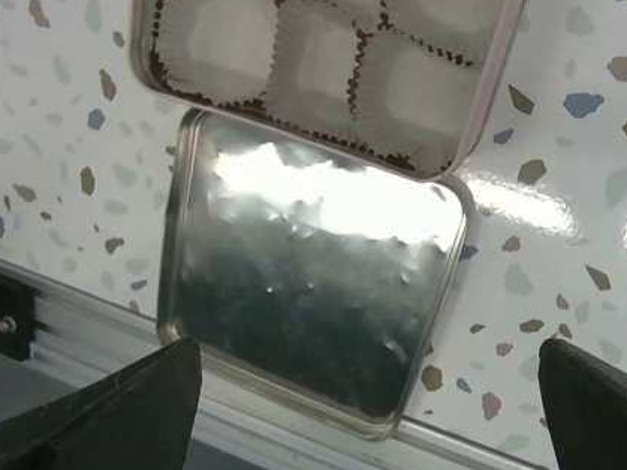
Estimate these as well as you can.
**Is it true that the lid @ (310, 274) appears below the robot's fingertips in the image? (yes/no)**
No.

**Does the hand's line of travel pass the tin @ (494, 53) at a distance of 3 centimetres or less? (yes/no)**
no

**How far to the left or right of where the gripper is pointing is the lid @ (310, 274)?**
The off-center distance of the lid @ (310, 274) from the gripper centerline is 3.9 centimetres to the left.

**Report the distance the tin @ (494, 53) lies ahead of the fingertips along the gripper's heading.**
The gripper's remaining advance to be level with the tin @ (494, 53) is 16.1 centimetres.

